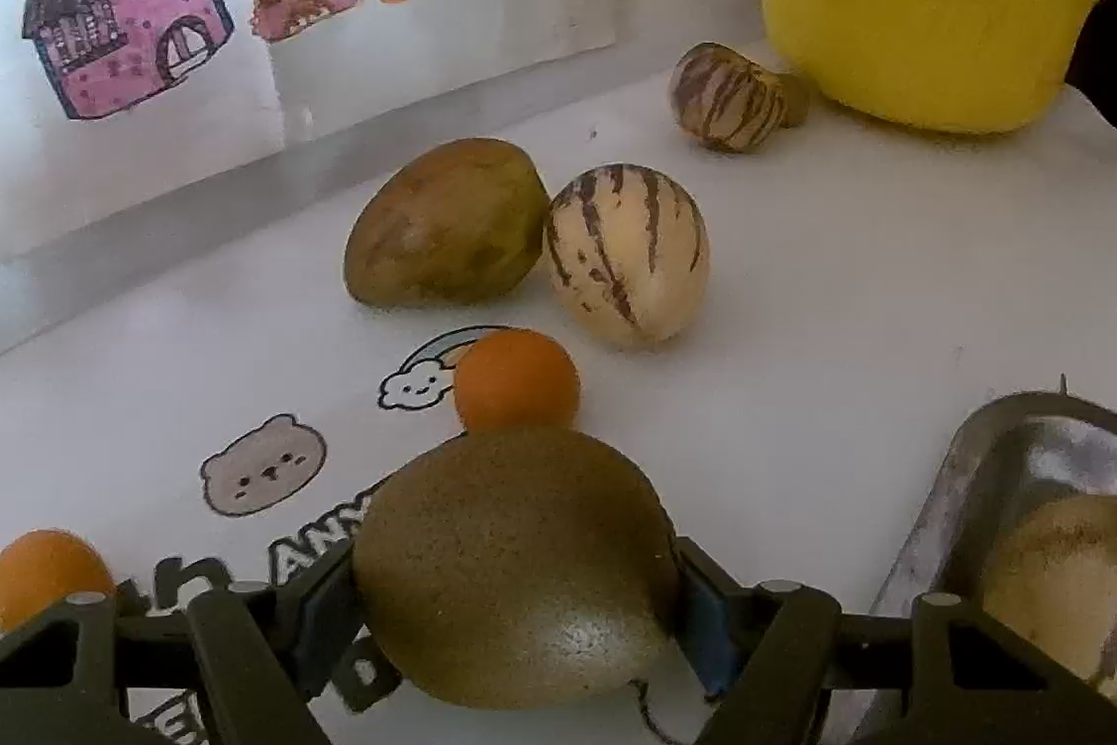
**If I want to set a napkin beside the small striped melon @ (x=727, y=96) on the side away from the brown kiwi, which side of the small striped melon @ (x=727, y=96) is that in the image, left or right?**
Right

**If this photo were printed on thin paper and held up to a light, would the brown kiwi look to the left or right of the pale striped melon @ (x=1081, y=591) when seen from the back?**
Right

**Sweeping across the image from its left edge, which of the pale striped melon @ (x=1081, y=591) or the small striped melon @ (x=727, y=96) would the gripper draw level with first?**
The small striped melon

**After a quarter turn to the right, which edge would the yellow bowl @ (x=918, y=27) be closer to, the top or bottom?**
Bottom

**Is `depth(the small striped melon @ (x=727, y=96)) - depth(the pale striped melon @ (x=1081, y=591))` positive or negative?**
Positive

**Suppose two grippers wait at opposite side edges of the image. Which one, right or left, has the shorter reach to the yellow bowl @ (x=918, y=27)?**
Right

